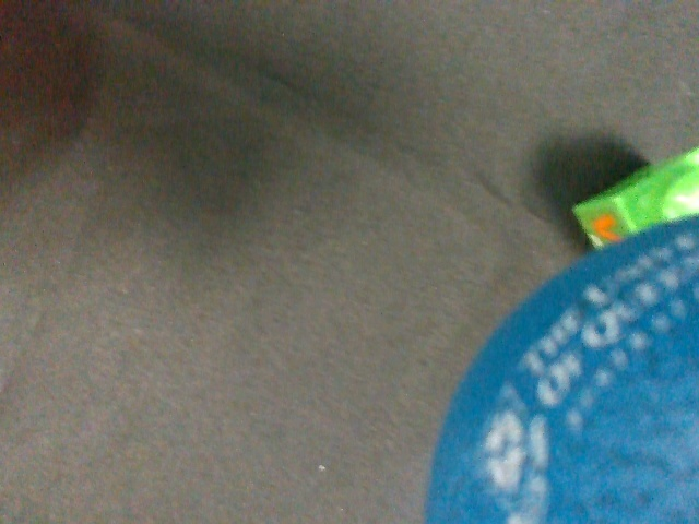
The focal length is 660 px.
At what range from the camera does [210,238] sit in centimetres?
23.7

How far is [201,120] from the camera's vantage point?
0.24 m

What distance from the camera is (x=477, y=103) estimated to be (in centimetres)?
23.4

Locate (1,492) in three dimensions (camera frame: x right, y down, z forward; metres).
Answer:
(-0.125, 0.082, 0.239)

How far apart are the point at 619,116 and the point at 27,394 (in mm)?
230

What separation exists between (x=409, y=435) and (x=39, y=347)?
135 millimetres

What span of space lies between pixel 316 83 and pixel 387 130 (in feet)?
0.10

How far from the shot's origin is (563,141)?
0.23 m

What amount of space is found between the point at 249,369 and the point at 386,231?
0.07 m

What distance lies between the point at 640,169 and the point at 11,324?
0.747ft

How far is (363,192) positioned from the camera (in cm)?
23.6

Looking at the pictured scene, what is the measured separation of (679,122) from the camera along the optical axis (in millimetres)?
233

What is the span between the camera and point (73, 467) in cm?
23.8

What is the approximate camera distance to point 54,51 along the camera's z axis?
239 mm

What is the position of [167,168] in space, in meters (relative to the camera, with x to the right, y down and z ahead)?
(-0.065, -0.034, 0.238)

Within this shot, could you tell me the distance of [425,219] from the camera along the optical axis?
0.23 metres

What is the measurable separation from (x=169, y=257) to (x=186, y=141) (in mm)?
42

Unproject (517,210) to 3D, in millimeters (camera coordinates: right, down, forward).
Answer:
(58, -19, 234)
